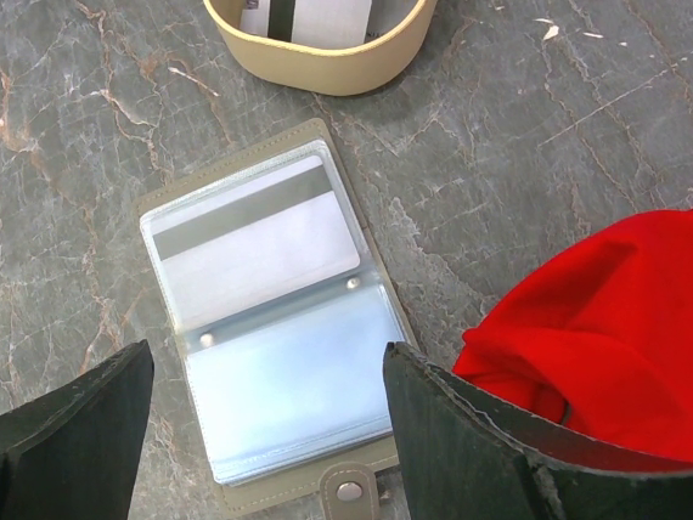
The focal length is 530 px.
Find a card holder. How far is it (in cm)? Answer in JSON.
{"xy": [276, 316], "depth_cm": 23.4}
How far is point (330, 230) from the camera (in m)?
0.231
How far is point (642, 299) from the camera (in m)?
0.167
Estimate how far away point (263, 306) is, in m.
0.236
